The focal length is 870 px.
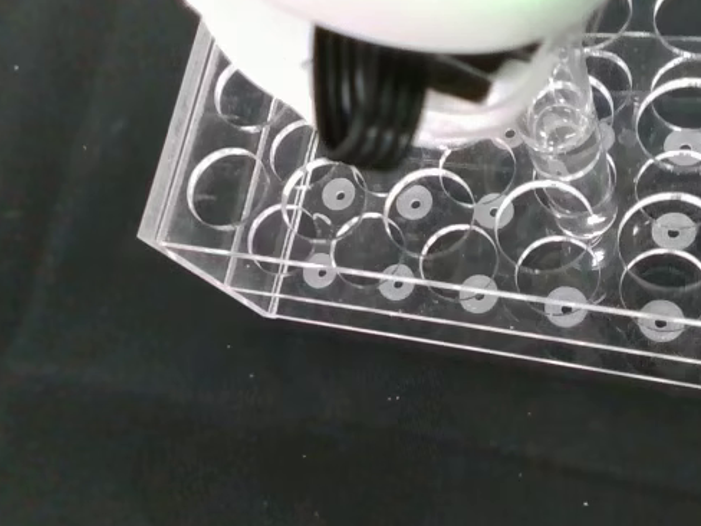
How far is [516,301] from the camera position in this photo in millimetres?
241

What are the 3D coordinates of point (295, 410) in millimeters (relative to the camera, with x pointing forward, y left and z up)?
(254, 16, -43)

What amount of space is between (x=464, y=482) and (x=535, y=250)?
6.6 cm

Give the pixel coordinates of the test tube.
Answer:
(570, 150)

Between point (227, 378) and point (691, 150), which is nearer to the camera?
point (691, 150)

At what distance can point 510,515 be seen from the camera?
228 millimetres

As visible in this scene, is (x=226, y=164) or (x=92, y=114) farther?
(x=92, y=114)

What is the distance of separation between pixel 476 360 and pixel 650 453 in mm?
50

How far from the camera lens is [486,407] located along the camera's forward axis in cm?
23.8

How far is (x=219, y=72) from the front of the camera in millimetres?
210

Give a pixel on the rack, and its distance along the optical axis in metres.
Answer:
[496, 216], 0.249 metres

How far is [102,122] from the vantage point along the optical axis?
304mm

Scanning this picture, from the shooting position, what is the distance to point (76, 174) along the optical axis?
0.301 m

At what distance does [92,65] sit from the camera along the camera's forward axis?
1.024ft

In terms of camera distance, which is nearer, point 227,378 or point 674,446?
point 674,446

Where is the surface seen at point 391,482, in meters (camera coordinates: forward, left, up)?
(0.240, -0.011, -0.060)

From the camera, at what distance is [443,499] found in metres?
0.234

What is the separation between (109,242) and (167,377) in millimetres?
52

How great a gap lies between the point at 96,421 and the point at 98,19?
0.474 ft
